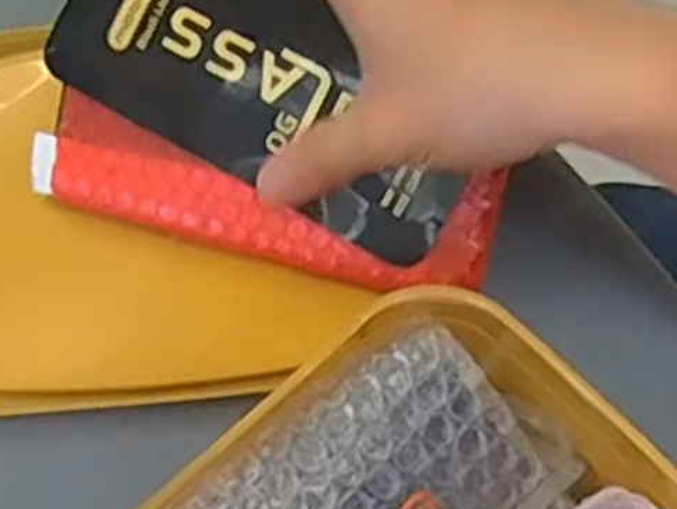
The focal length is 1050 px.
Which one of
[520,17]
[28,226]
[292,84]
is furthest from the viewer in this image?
[28,226]

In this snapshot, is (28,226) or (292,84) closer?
(292,84)

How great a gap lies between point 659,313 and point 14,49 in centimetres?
27.9

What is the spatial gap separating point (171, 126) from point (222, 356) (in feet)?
0.285

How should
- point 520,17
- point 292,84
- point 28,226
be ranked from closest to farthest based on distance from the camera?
point 520,17, point 292,84, point 28,226

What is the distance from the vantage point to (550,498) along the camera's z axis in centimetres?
33.1

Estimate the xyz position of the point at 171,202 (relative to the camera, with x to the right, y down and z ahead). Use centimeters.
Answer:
(-6.2, -1.9, 38.5)

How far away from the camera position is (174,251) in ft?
1.317

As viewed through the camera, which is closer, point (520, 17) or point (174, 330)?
point (520, 17)

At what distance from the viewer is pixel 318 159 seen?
355mm

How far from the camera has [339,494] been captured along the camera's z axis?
0.307 meters

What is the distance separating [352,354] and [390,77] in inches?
3.39

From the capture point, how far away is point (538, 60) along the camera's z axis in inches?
11.77

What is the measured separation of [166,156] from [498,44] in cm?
14.0

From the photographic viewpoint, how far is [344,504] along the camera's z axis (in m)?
0.307

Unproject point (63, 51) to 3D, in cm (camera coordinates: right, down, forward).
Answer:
(-10.3, -7.6, 38.7)

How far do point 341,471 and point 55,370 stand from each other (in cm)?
13.3

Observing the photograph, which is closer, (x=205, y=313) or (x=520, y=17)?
(x=520, y=17)

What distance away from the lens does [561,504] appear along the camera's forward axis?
331 millimetres

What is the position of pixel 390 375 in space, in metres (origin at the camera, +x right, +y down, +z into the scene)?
(0.016, 0.036, 0.319)

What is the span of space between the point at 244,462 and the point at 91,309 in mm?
115

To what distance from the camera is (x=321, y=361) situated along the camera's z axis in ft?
1.056

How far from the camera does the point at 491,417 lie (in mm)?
328
